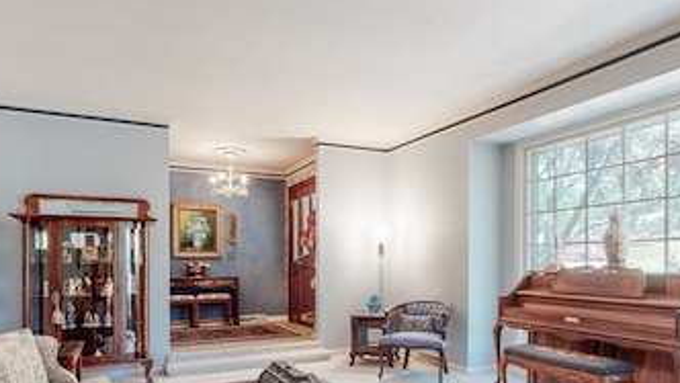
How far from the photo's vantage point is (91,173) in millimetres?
5078

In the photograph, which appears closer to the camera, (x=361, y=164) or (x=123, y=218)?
(x=123, y=218)

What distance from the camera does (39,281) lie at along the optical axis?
4.50 meters

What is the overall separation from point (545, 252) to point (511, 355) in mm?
1408

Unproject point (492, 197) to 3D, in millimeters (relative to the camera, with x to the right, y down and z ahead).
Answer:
(1612, 98, 5074)

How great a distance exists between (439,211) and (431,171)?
506mm

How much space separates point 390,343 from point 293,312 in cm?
324

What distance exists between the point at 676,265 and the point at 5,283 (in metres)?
5.78

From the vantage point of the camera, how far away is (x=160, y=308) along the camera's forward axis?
5.10m

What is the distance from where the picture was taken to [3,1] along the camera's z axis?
3076mm

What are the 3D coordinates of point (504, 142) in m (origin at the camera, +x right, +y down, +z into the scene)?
(1.72, -0.47, 5.09)

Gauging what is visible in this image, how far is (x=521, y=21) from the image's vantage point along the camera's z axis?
320 centimetres

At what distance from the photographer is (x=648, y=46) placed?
340 cm

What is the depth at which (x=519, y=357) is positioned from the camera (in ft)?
11.6

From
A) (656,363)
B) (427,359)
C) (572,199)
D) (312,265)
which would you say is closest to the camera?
(656,363)

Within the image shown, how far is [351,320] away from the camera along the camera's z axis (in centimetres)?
536

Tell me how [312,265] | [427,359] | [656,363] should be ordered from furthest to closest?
1. [312,265]
2. [427,359]
3. [656,363]

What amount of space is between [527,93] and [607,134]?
0.76 metres

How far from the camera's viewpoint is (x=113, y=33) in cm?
344

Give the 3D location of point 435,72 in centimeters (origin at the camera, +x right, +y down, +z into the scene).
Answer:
(77, -91, 403)

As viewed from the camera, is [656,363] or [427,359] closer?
[656,363]

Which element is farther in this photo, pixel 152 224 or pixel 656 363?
pixel 152 224

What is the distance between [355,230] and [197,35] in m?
3.21
